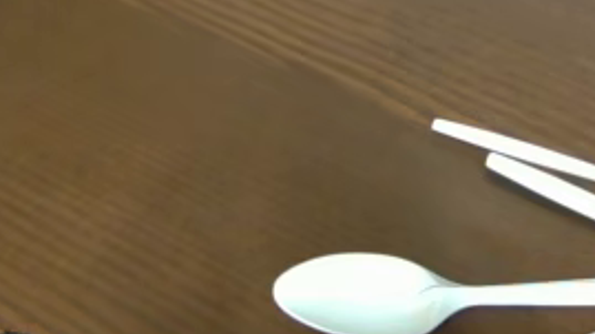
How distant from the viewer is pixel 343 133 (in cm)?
32.3

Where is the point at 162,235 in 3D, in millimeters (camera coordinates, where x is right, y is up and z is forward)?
(-50, -25, 281)

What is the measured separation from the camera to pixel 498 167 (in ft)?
0.999

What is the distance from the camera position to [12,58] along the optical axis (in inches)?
13.50

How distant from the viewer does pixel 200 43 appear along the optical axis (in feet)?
1.178

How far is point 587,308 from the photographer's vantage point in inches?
10.52

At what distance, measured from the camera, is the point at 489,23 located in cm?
38.8

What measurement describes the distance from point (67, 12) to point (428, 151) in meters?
0.193

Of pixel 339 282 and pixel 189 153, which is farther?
pixel 189 153

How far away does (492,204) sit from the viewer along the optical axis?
0.983 ft

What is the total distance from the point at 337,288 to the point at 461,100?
0.430ft

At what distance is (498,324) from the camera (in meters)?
0.261

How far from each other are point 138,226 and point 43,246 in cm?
3.4

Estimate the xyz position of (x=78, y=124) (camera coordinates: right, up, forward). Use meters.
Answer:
(-0.092, 0.018, 0.317)

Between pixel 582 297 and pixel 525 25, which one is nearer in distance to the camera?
pixel 582 297

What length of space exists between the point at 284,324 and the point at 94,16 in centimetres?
19.5

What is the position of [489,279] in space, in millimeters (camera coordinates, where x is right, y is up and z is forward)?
(75, -43, 275)

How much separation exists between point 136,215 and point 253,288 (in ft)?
0.184

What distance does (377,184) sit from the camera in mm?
304

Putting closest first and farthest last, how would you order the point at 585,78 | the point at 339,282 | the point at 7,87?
the point at 339,282 < the point at 7,87 < the point at 585,78

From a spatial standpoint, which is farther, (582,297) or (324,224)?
(324,224)

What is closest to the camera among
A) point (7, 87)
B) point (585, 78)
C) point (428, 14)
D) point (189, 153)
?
point (189, 153)

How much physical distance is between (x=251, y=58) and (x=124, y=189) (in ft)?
0.317
